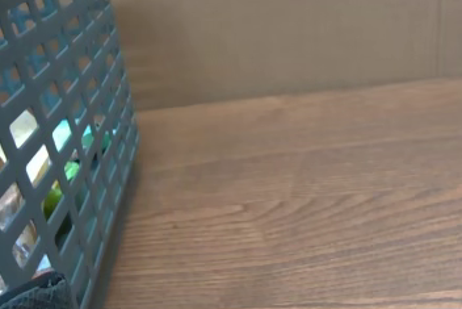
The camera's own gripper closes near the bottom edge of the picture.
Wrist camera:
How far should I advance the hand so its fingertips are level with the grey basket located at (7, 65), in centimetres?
approx. 12.5 cm
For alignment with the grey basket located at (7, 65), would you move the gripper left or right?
left
